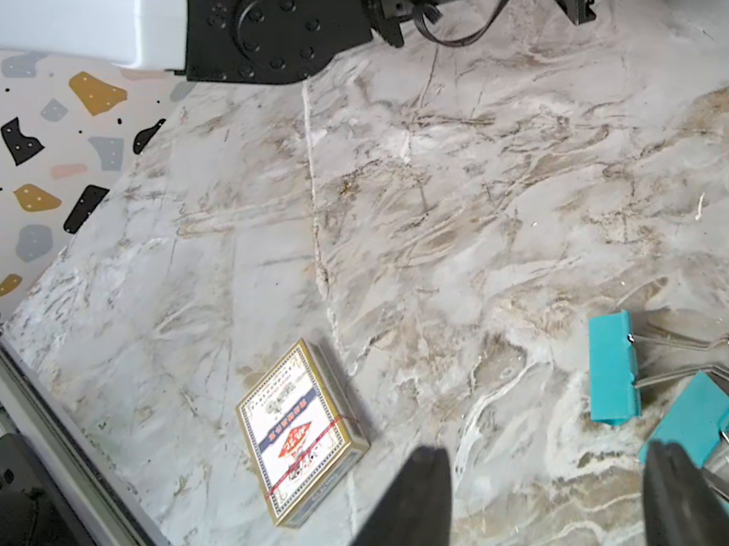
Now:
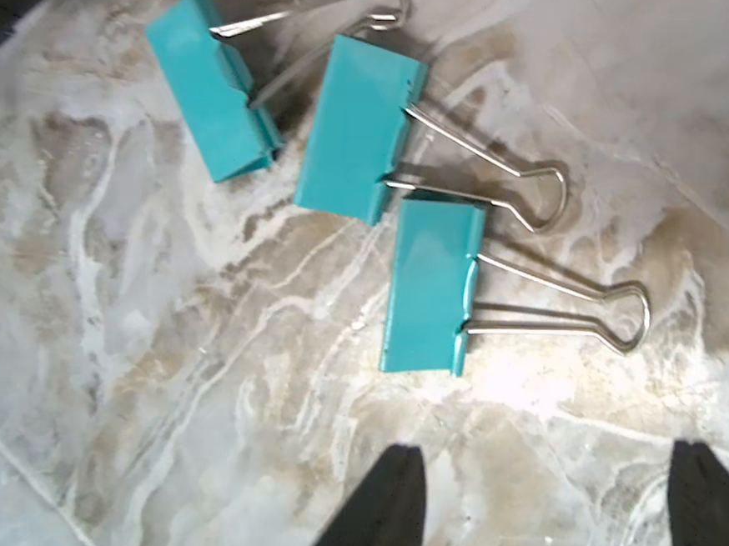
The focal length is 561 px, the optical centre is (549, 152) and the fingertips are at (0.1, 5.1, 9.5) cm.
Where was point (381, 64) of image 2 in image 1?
[717, 398]
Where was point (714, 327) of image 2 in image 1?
out of view
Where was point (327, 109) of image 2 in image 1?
[675, 409]
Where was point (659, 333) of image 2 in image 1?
out of view
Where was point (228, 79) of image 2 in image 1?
[629, 364]
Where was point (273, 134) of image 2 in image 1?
[638, 408]
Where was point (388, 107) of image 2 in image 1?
[712, 426]
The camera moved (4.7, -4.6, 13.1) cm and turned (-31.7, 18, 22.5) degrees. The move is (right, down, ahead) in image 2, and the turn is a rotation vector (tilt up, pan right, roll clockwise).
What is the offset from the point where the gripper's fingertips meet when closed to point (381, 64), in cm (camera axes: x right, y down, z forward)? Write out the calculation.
In image 1: (717, 398)
Lens distortion: small
With the camera's turn undone = (717, 398) rotated by (31.7, -18, -22.5) degrees = (546, 34)
Disparity in x = 546 - 381 = 165 px
Pixels from centre = 546 - 549 = -3 px
Depth = (focal length × move right - pixels from centre × move ahead) / disparity = (561 × 4.7 - (-3) × 13.1) / 165 = (2636.7 - (-39.3)) / 165 = 2676 / 165 = 16.2 cm
Right of the camera ≈ -4.8 cm
Down from the camera ≈ -2.4 cm
Offset = (right, down, depth) - fingertips = (-4.8, -2.4, 16.2) - (0.1, 5.1, 9.5) = (-4.9, -7.5, 6.7) cm
Between the fingers? no
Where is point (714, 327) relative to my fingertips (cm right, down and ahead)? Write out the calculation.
In image 1: out of view, so can't triangulate
Estimated depth ≈ 16.9 cm
Right of the camera ≈ 5.0 cm
Down from the camera ≈ 4.9 cm
Offset = (right, down, depth) - fingertips = (5.0, 4.9, 16.9) - (0.1, 5.1, 9.5) = (4.9, -0.2, 7.4) cm
Between the fingers? no
